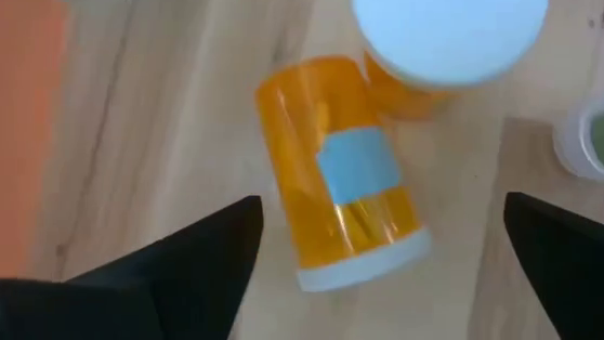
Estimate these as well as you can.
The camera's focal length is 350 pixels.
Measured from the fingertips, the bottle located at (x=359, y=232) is 13 mm away.
